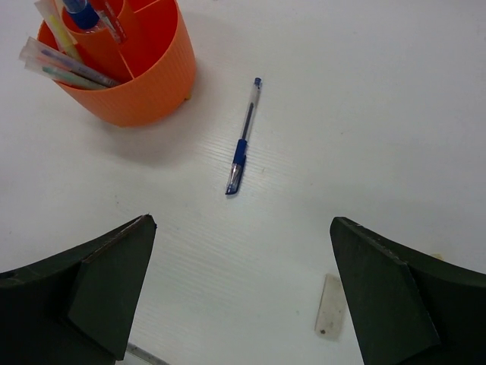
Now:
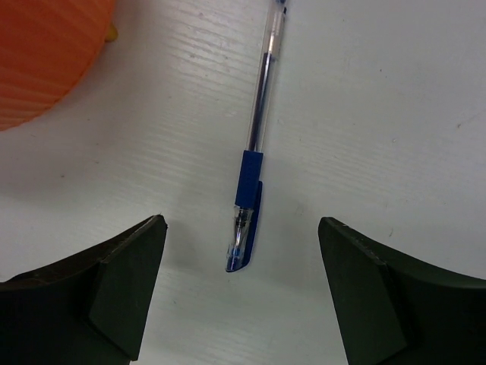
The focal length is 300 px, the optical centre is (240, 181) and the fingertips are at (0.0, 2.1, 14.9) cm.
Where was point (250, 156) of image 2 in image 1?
[241, 141]
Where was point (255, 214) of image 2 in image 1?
[242, 168]
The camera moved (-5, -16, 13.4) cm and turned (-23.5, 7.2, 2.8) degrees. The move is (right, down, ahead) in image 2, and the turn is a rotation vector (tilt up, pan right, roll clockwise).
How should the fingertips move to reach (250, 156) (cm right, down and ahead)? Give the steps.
In image 1: (241, 141)
Lens distortion: small
With the camera's turn undone = (241, 141) rotated by (23.5, -7.2, -2.8) degrees = (194, 0)
Shift in y = 0 - 156 = -156 px
Pixels from centre = 0 - 181 = -181 px
Depth = (focal length * move down - pixels from centre * move ahead) / shift = (300 * (-16) - (-181) * 13.4) / (-156) = (-4800 - (-2425.4)) / (-156) = -2374.6 / (-156) = 15.2 cm
Right of the camera = (x - centre x) * depth / focal length = (250 - 240) * 15.2 / 300 = 0.5 cm
Down from the camera = (y - centre y) * depth / focal length = (156 - 181) * 15.2 / 300 = -1.3 cm
Offset = (right, down, depth) - fingertips = (0.5, -1.3, 15.2) - (0.0, 2.1, 14.9) = (0.5, -3.4, 0.3) cm
Between the fingers? no
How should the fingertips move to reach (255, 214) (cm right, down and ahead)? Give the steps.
In image 1: (242, 168)
Lens distortion: small
With the camera's turn undone = (242, 168) rotated by (23.5, -7.2, -2.8) degrees = (198, 35)
Shift in y = 35 - 214 = -179 px
Pixels from centre = 35 - 181 = -146 px
Depth = (focal length * move down - pixels from centre * move ahead) / shift = (300 * (-16) - (-146) * 13.4) / (-179) = (-4800 - (-1956.4)) / (-179) = -2843.6 / (-179) = 15.9 cm
Right of the camera = (x - centre x) * depth / focal length = (255 - 240) * 15.9 / 300 = 0.8 cm
Down from the camera = (y - centre y) * depth / focal length = (214 - 181) * 15.9 / 300 = 1.7 cm
Offset = (right, down, depth) - fingertips = (0.8, 1.7, 15.9) - (0.0, 2.1, 14.9) = (0.8, -0.4, 1.0) cm
Between the fingers? maybe
